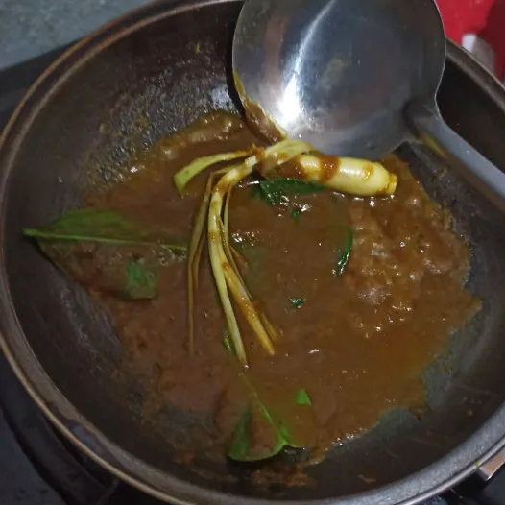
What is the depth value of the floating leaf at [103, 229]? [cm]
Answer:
48.9 centimeters
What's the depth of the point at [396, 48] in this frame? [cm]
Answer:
51.3 centimeters
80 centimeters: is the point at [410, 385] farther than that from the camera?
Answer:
no
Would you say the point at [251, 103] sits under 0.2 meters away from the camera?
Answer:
no
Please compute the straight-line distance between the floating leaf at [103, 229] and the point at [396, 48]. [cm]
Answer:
17.8 centimeters
